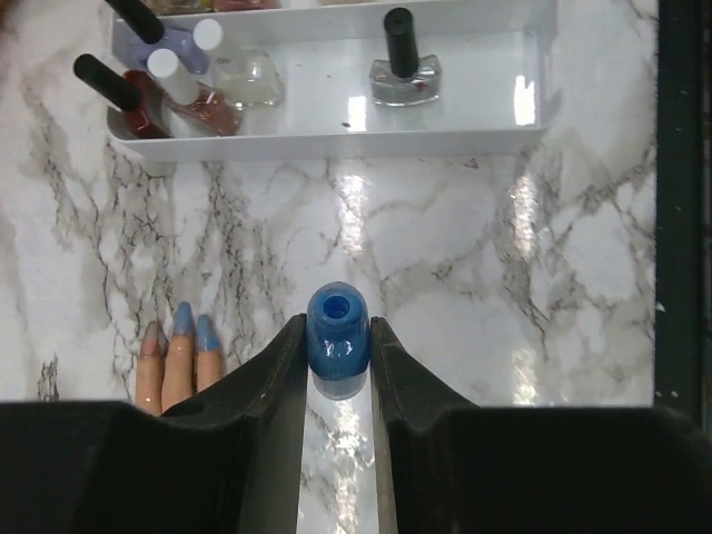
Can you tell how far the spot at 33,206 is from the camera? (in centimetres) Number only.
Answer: 29.9
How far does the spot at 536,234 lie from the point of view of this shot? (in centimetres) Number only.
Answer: 26.3
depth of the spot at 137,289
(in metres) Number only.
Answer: 0.286
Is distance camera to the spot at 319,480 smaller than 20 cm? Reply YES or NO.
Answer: NO
